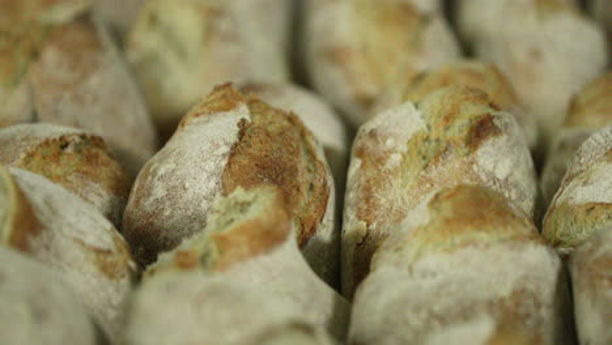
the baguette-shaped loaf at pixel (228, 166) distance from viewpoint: 413 millimeters
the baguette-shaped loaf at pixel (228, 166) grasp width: 80 millimeters
